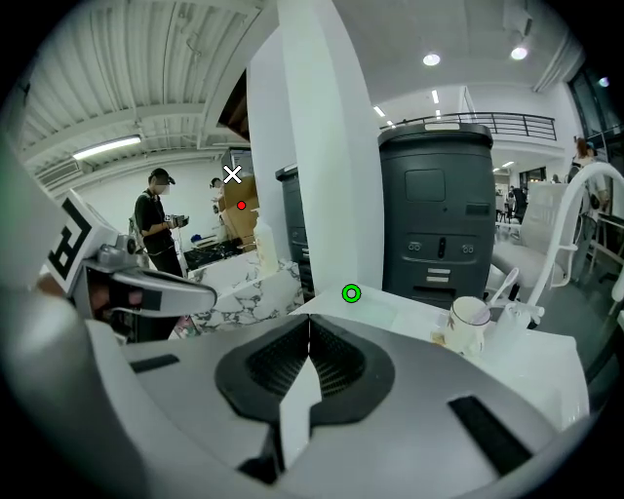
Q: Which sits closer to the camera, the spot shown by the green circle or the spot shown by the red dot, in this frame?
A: spot shown by the green circle
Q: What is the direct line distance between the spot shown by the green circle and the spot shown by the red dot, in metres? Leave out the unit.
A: 1.25
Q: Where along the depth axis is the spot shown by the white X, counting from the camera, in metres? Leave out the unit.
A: 1.73
